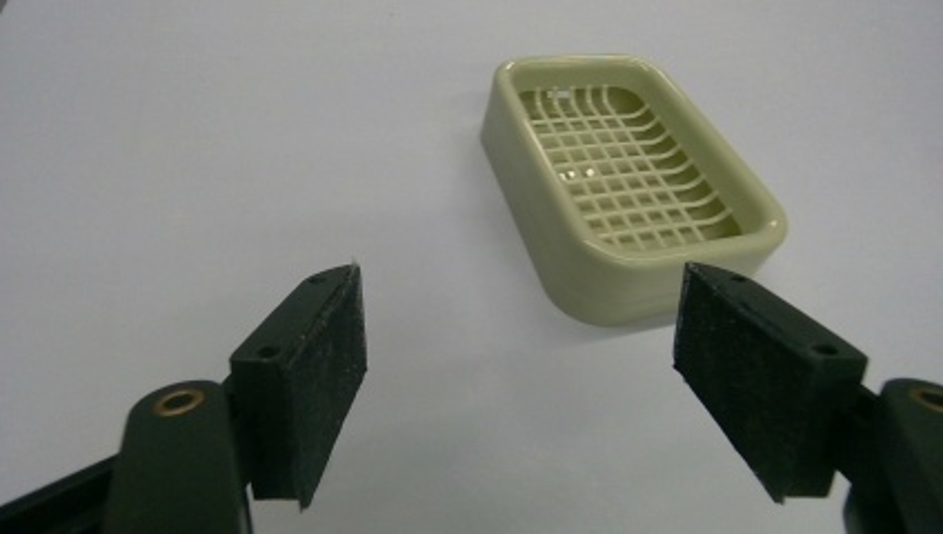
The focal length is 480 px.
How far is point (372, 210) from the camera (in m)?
0.196
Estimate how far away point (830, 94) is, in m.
0.293
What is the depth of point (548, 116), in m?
0.223
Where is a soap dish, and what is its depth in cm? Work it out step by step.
Location: (628, 183)
Edge pixels: (517, 223), (715, 127)
Apparent size = √((715 − 517)² + (223 − 127)²) = 220 px
Actual size ≈ 9.2 cm
Distance = focal length × actual size / apparent size = 480 × 9.2 / 220 = 20.1 cm
